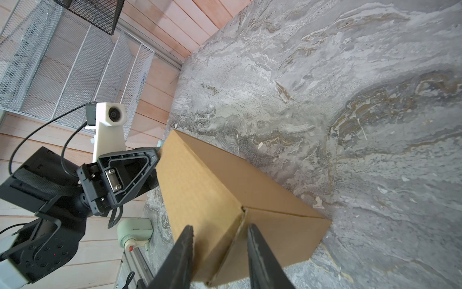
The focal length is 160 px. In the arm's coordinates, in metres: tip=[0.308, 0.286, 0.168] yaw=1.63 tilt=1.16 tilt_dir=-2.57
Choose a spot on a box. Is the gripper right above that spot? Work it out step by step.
Box: pixel (219, 195)
Going straight down, the gripper lands at: (222, 234)
Gap right in the picture: about -0.004 m
Gap up in the picture: about 0.022 m
Picture right, in the arm's axes = (cos(yaw), sin(yaw)) = (cos(1.63), sin(1.63)) = (-0.059, 0.998)
Picture up, in the arm's axes = (-sin(yaw), cos(yaw)) = (-0.998, -0.059)
Move = gap right * picture right + gap up * picture up = -0.004 * (-0.059, 0.998) + 0.022 * (-0.998, -0.059) = (-0.022, -0.005) m
New position = tip + move = (0.308, 0.286) + (-0.022, -0.005) = (0.286, 0.281) m
Distance to move = sqrt((-0.022)^2 + (-0.005)^2) = 0.023 m
Lined up (within 0.02 m)? 0.023 >= 0.02, so no
